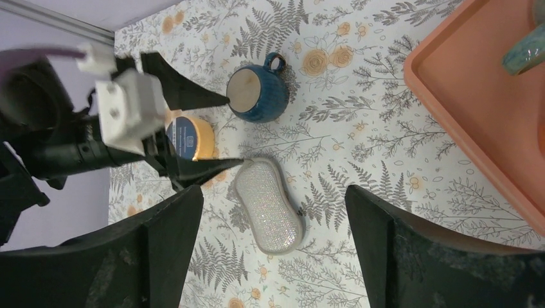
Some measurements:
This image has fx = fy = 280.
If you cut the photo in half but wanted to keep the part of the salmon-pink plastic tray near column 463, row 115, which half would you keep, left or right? Right.
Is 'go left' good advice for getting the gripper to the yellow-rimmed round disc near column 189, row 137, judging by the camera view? Yes.
